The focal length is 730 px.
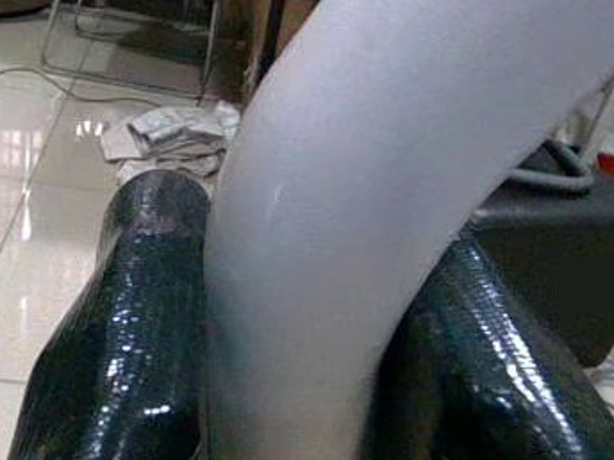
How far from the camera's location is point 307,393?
70mm

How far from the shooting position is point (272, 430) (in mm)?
73

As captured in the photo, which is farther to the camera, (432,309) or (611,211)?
(611,211)

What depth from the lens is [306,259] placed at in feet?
0.207

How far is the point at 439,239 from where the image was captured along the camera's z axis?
6.5 cm

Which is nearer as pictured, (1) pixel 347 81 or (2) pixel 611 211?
(1) pixel 347 81

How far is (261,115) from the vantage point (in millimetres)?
66

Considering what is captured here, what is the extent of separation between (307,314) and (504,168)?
0.069 feet

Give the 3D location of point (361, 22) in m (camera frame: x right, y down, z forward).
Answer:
(0.005, -0.017, 0.060)

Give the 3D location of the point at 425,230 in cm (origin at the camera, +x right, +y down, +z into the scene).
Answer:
(1.0, 0.0, 6.3)

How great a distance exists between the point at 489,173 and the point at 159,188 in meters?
0.045

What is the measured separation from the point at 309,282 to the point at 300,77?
0.018 m

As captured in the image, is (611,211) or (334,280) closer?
(334,280)

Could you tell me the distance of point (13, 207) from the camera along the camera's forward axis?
1.200 meters

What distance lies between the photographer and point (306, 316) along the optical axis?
0.065 m

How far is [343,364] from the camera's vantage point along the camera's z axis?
6.8 centimetres
